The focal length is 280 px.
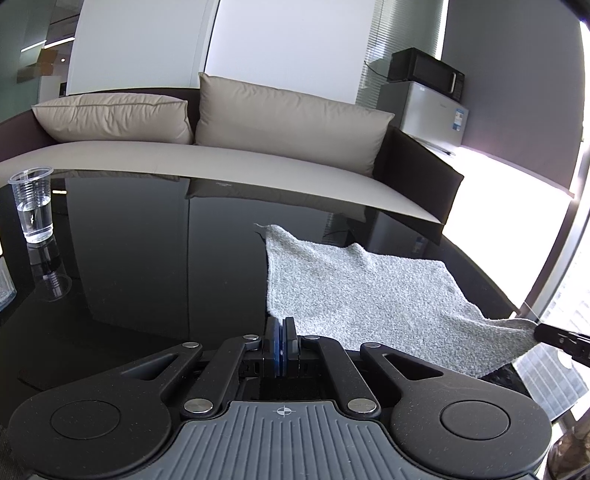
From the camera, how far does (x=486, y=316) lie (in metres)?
0.341

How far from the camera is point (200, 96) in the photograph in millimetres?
1194

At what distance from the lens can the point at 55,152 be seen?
0.844 meters

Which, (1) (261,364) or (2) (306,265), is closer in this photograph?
(1) (261,364)

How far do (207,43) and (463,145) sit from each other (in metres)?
1.703

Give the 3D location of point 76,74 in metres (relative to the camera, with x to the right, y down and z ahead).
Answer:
(-1.430, -1.157, 1.174)

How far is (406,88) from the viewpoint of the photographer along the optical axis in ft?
4.615

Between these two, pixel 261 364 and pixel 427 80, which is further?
pixel 427 80

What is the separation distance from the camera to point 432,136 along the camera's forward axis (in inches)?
58.92

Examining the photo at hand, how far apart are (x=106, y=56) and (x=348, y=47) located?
1511 mm

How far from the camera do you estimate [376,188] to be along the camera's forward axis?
1109mm

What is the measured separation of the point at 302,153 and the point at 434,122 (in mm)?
900

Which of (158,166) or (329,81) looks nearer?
(158,166)

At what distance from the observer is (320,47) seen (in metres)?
1.350

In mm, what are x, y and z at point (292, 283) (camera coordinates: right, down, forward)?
(-2, 49, 311)

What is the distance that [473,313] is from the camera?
31.9cm

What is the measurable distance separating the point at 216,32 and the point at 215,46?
98 millimetres

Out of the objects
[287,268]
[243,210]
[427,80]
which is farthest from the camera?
[427,80]

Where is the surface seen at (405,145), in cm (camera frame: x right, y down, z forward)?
(55.6, -48.2, 127.1)

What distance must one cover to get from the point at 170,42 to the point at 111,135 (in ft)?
2.354

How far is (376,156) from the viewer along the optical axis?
140.5 centimetres

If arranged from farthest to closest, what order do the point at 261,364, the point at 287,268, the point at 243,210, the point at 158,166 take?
the point at 158,166 > the point at 243,210 > the point at 287,268 > the point at 261,364

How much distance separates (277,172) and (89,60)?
5.269 ft
